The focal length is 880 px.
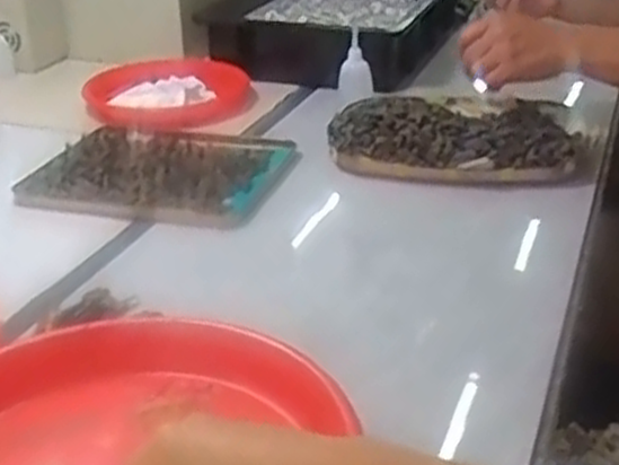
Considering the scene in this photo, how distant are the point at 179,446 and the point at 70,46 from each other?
1.098m

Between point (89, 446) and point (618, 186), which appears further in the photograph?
point (618, 186)

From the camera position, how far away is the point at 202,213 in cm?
91.0

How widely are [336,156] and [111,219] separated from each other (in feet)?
0.846

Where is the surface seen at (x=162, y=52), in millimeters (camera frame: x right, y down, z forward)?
(-229, -281, 1380)

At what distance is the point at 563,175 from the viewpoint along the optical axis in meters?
0.936

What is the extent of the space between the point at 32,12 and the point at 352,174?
660mm

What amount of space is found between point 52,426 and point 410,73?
0.939m

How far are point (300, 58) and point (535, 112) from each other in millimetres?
398

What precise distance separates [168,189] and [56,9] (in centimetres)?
53.7

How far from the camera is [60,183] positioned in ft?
3.179

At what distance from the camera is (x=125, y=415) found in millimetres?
598

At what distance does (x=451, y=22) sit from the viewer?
5.370 feet

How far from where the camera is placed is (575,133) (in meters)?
1.045

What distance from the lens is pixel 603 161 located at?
1004mm

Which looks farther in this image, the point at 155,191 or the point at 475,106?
the point at 475,106

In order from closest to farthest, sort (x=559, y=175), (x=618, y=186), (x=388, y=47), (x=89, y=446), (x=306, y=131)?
(x=89, y=446) → (x=559, y=175) → (x=306, y=131) → (x=618, y=186) → (x=388, y=47)

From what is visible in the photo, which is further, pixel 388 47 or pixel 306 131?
pixel 388 47

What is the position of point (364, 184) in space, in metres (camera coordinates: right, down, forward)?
(0.060, -0.052, 0.961)

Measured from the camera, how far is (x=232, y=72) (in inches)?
50.68

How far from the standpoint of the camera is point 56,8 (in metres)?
1.348

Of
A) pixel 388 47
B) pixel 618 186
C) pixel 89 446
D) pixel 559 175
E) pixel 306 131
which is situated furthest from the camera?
pixel 388 47

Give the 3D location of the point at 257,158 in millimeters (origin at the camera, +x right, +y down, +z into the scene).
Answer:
(-60, -85, 1020)
